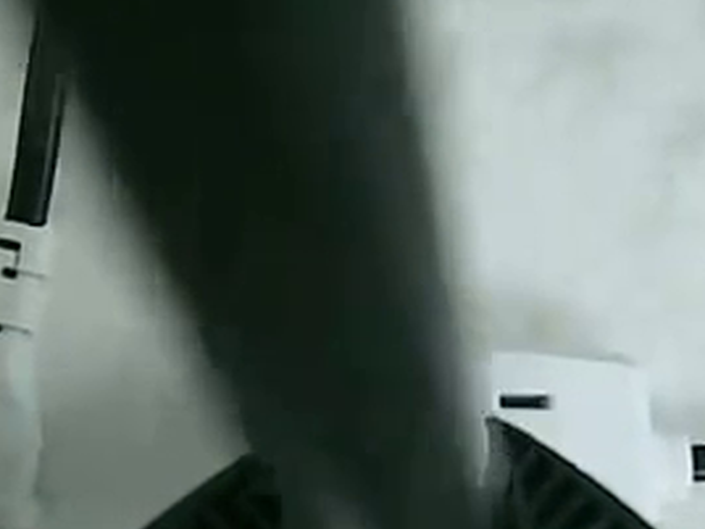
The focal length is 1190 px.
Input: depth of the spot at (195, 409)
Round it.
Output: Looks like 17 cm.
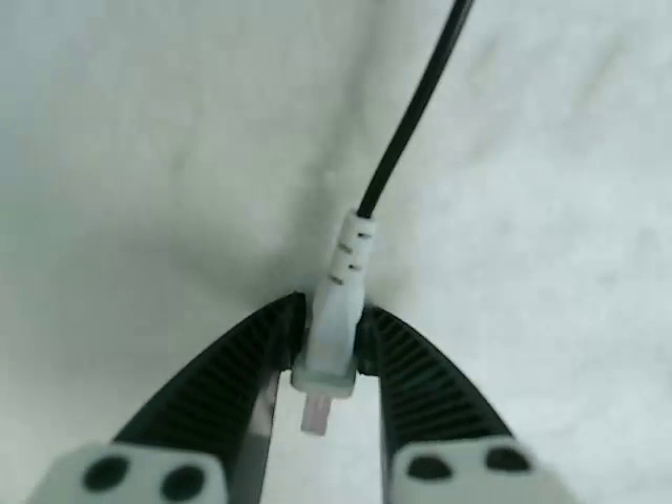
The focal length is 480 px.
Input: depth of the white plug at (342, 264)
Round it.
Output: Looks like 12 cm.
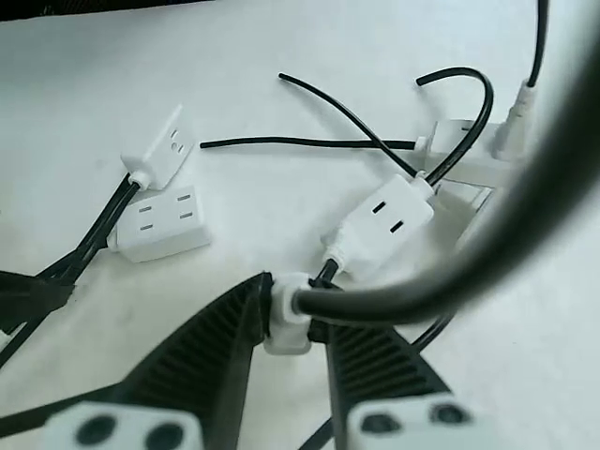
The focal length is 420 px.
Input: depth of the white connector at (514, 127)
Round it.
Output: Looks like 19 cm.
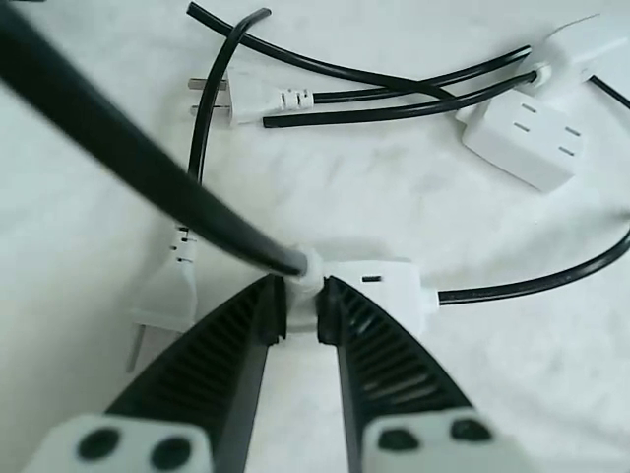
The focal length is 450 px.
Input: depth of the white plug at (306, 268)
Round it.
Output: Looks like 12 cm.
